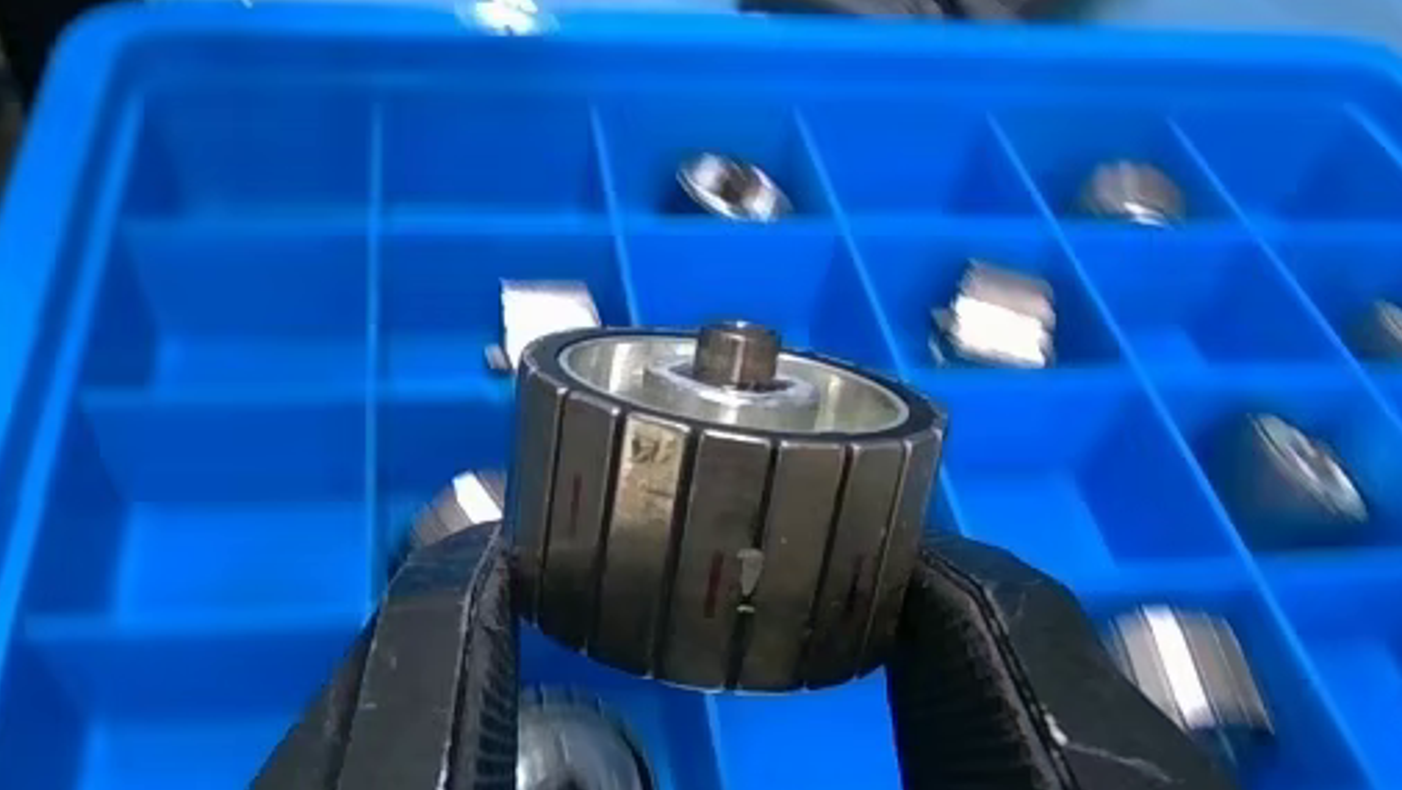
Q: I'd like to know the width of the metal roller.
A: 3.4 centimetres
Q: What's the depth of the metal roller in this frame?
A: 8.2 centimetres
